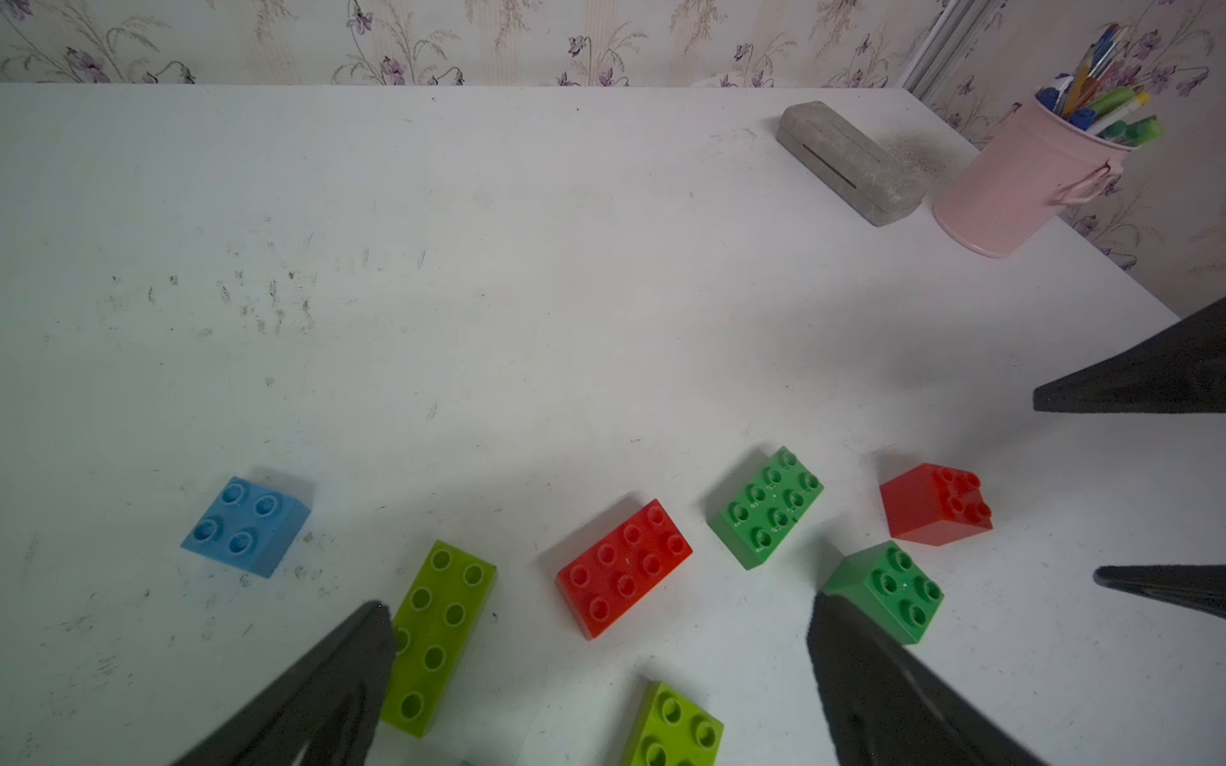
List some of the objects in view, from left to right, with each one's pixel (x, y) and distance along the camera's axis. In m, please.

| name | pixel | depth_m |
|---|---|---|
| blue toy brick | [249, 526] | 0.190 |
| lime green toy brick | [434, 623] | 0.182 |
| red toy brick | [606, 580] | 0.206 |
| green toy brick | [758, 520] | 0.234 |
| gray rectangular block | [875, 183] | 0.425 |
| green toy brick | [882, 580] | 0.204 |
| red toy brick | [930, 504] | 0.247 |
| pink metal bucket | [1037, 165] | 0.389 |

